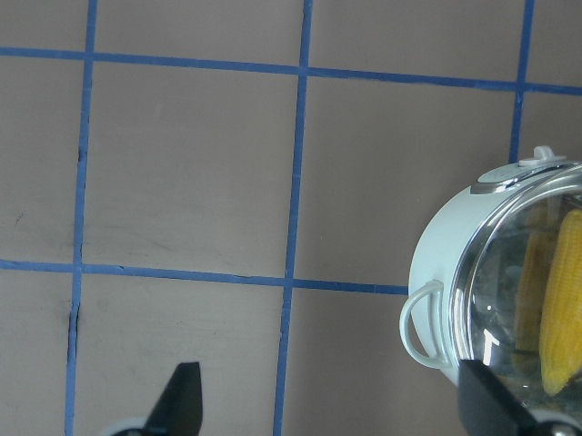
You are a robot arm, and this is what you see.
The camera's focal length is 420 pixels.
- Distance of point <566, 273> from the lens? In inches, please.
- About 15.5 in
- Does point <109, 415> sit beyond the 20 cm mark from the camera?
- Yes
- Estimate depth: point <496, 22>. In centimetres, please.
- About 46.5 cm
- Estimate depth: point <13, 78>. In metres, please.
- About 0.469 m
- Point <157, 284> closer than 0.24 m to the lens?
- No
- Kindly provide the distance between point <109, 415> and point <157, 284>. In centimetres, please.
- About 16.3 cm
